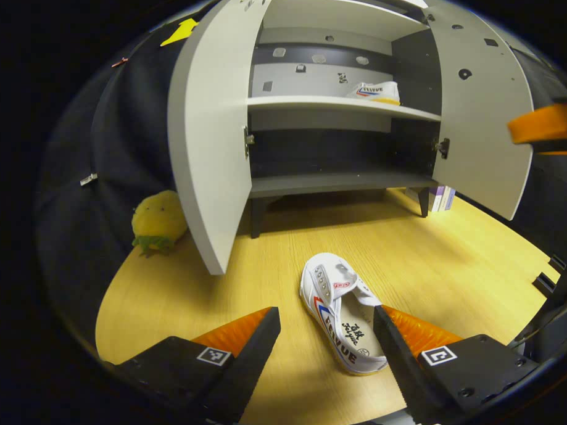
Say the depth of point 282,198. Measure in inches. approximately 24.6 inches
Please compute the straight-line distance between point 282,198 and point 358,222. Measure in inches. approximately 10.3 inches
What is the distance between the camera and point 358,222, in inches? approximately 18.4 inches
Compared with point 413,105, is point 398,263 closer to the camera? True or false? true
How far would I have to move to get from point 393,204 to point 355,108 in a straight line, in inches? approximately 13.7 inches
Is it point 348,307 or point 355,108 that's farther from the camera? point 355,108
